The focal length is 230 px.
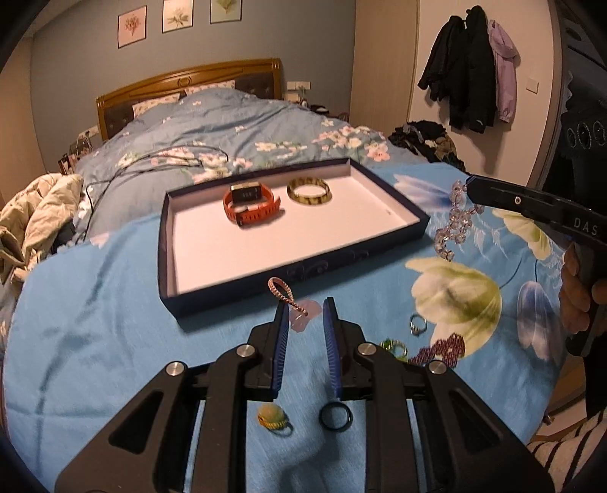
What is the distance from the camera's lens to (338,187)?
13.92 inches

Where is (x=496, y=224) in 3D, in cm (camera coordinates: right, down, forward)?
(33.6, -3.7, 30.6)

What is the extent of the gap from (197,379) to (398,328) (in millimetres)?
166

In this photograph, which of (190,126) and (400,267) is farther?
(190,126)

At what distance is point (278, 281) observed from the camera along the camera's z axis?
13.9 cm

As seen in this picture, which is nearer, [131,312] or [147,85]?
[131,312]

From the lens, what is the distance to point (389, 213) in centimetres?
30.7

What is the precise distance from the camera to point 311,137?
912 millimetres

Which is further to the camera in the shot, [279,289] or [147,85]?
[147,85]

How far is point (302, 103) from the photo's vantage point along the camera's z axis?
204.1 cm

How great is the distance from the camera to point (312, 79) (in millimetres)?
2000

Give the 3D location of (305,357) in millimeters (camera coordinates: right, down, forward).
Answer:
(1, 84, 162)

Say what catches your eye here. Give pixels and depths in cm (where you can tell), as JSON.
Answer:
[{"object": "yellow-green bangle", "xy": [309, 192]}, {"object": "black ring", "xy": [336, 415]}, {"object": "pale pink pendant", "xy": [302, 322], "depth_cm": 12.8}, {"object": "black cable", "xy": [171, 159]}, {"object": "purple bead bracelet", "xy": [442, 347]}, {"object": "yellow charm ring", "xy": [271, 415]}]

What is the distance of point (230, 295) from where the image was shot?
18.8cm

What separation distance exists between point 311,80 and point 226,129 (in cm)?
160.3

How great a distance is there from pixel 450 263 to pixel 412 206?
0.09m

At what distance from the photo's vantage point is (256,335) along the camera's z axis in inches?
3.62

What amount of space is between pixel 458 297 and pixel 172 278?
29.3 centimetres
